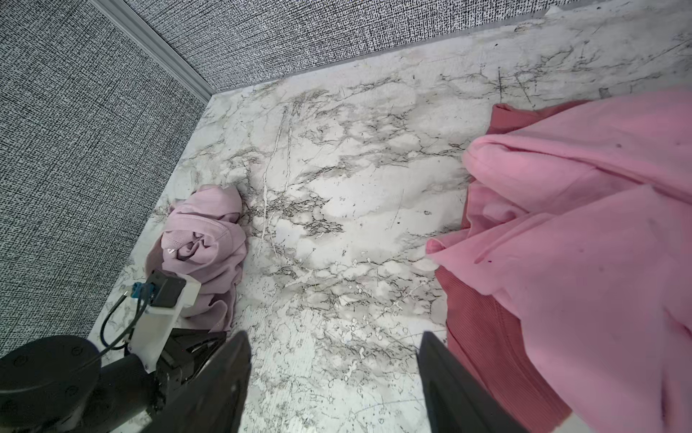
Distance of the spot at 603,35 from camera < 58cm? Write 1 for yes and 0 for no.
1
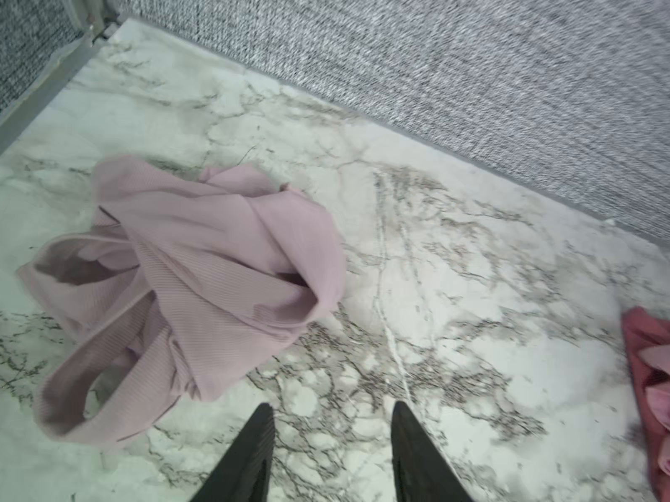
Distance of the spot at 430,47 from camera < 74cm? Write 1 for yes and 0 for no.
1
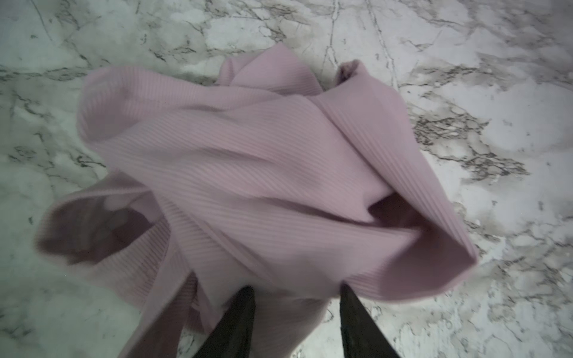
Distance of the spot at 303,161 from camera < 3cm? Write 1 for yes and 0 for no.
0
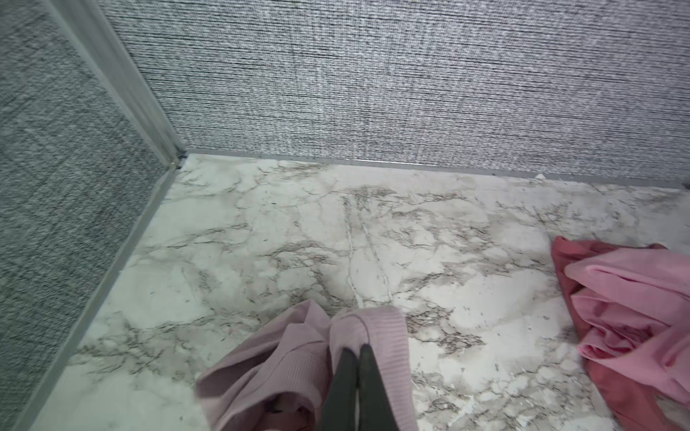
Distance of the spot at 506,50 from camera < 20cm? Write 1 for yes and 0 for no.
0
